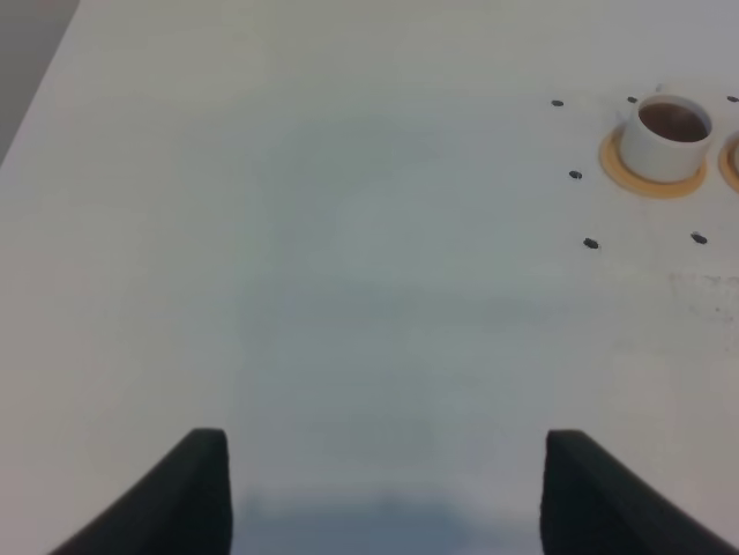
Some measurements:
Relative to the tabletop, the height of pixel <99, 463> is 0.0 centimetres.
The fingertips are 19.5 centimetres off the tabletop.
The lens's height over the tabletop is 31.1 centimetres.
